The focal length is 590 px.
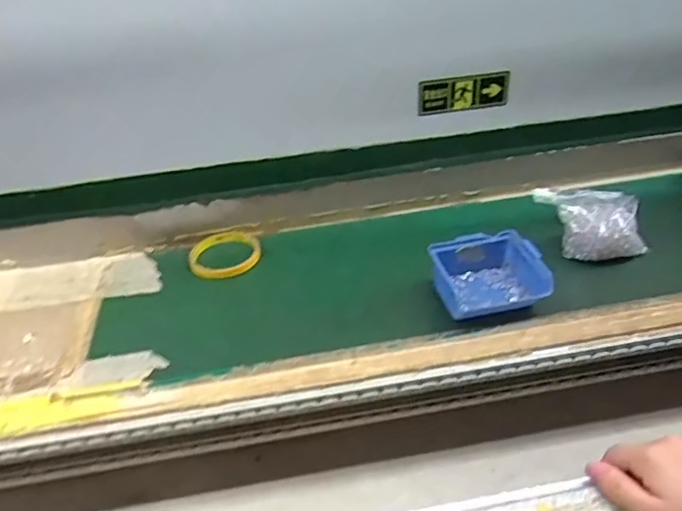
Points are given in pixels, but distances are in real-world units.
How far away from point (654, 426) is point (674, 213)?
0.240 metres

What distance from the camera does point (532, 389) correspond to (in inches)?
22.81

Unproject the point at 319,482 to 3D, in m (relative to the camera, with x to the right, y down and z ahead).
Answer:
(-0.021, 0.227, 0.590)

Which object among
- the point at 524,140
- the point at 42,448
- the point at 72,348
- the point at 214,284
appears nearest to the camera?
the point at 42,448

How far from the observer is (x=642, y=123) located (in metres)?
1.866

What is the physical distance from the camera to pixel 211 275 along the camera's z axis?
682mm

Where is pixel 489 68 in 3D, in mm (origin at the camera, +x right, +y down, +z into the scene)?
(522, -656, 2068)

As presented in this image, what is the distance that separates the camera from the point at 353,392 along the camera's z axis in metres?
0.545

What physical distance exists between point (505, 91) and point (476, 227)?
43.10 inches

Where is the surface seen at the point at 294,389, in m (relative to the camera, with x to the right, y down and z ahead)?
(-0.043, 0.124, 0.547)

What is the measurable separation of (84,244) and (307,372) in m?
0.354

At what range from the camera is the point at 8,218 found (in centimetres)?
209.3

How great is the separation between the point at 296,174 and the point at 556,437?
1.467 m

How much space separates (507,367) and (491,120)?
1.414m

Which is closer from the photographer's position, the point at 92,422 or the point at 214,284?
the point at 92,422

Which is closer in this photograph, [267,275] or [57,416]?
[57,416]

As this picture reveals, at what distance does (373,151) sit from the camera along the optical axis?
6.203 feet

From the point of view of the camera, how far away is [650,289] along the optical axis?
2.145 ft

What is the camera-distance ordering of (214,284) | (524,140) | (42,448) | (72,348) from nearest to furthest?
(42,448) < (72,348) < (214,284) < (524,140)

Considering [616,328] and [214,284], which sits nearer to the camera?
[616,328]

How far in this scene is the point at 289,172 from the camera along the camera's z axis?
6.382 feet

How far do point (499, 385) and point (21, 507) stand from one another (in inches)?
19.43

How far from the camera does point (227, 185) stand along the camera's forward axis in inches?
76.21
